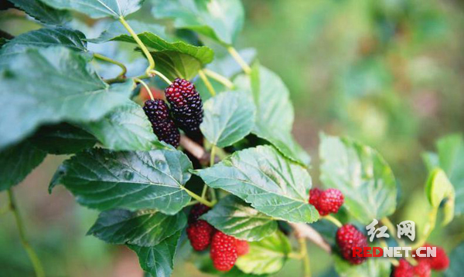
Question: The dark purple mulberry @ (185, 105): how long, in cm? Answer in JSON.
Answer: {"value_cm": 2.5}

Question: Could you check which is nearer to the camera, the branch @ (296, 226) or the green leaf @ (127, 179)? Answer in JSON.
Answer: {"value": "green leaf"}

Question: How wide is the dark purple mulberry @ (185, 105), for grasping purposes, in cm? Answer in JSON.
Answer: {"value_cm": 1.4}

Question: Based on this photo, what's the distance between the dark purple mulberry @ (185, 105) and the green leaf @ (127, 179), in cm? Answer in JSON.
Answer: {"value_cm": 4.1}

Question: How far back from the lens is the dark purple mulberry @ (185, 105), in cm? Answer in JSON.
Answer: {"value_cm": 25.7}

